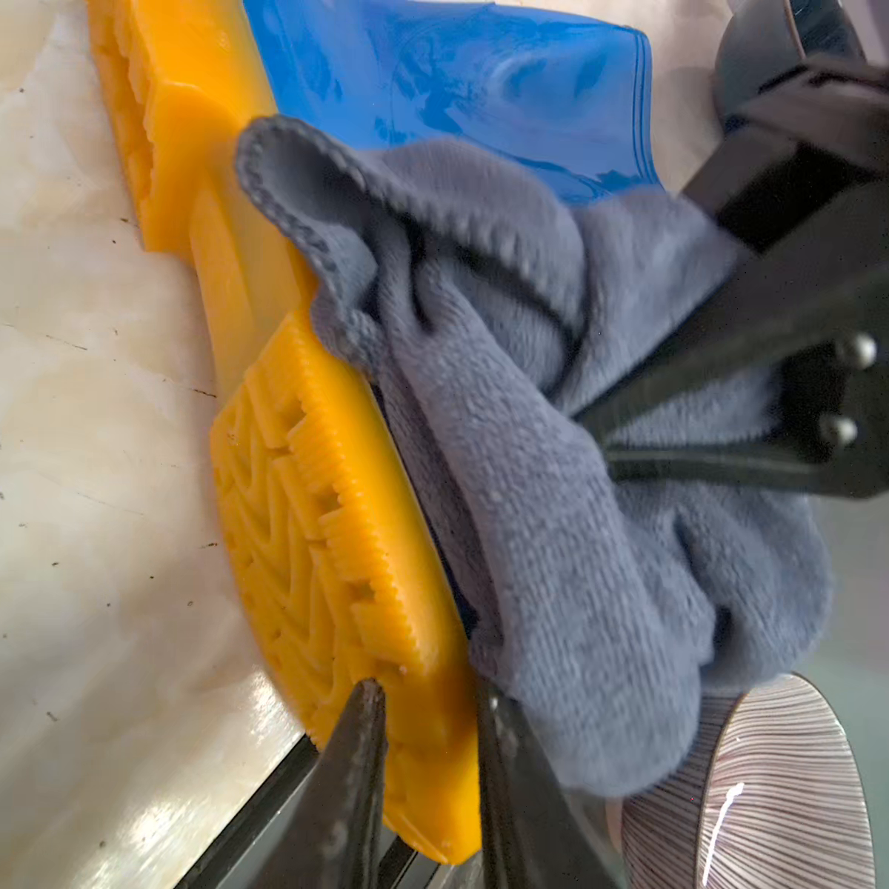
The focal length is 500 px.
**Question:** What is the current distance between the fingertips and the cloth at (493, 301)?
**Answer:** About 3 inches straight-line.

